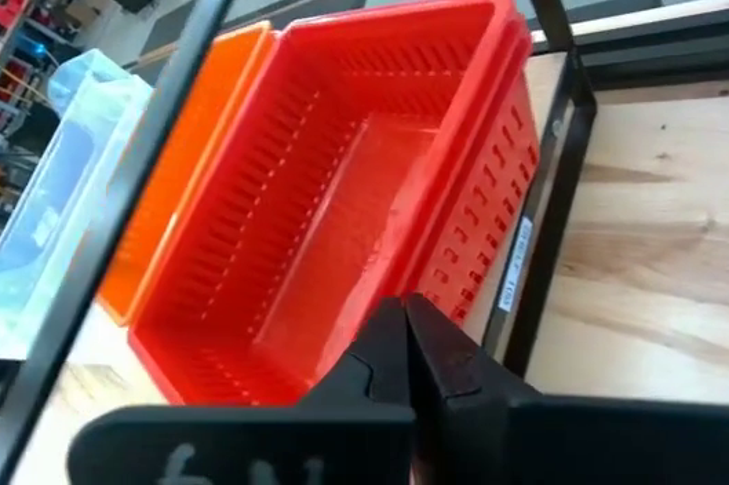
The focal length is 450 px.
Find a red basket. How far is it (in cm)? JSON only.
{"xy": [353, 210], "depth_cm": 22.2}
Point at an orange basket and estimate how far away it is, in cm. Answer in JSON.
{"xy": [243, 46], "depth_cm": 23.4}
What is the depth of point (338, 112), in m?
0.230
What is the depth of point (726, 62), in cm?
18.6
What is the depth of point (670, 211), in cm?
18.5
